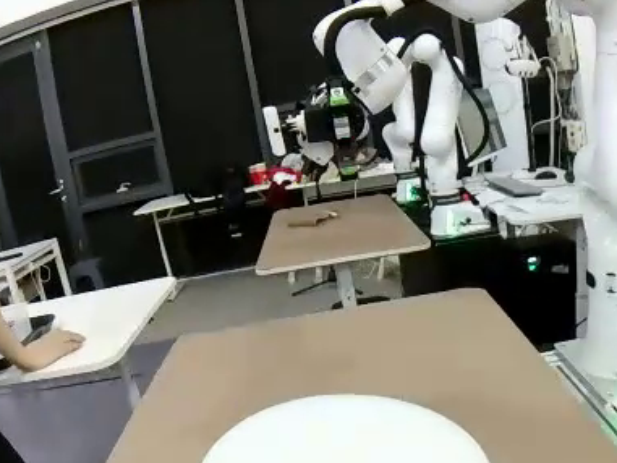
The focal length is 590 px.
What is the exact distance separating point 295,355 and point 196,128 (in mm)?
3723

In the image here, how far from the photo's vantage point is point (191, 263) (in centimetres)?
442.4

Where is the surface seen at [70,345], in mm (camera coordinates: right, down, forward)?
(-496, 224, 1133)

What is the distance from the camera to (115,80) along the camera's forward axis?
433.5 centimetres

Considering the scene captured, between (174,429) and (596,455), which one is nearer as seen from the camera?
(596,455)

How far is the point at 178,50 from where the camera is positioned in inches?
169.46

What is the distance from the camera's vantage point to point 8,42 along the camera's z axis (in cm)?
427.0

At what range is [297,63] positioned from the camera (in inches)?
171.34

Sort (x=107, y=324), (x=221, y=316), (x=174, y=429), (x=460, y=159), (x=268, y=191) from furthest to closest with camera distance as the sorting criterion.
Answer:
(x=268, y=191), (x=221, y=316), (x=460, y=159), (x=107, y=324), (x=174, y=429)

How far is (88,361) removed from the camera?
3.535 feet

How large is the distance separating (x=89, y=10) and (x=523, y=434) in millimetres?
4532

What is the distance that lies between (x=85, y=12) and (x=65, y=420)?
3.105 meters

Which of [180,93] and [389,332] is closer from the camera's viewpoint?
[389,332]

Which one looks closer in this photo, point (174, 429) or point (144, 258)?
point (174, 429)

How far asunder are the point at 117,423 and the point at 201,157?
238.6cm

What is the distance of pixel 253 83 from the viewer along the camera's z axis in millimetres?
4359

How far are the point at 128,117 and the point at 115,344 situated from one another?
3582 millimetres

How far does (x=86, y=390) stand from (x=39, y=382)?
2083 millimetres

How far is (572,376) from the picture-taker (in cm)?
91.3

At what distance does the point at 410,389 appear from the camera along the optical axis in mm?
738

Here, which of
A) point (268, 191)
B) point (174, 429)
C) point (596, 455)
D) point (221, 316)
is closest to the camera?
point (596, 455)

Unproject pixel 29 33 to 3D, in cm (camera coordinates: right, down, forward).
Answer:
(-224.5, -164.3, 421.4)

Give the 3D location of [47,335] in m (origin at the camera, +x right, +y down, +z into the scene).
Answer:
(-0.553, 0.206, 1.143)
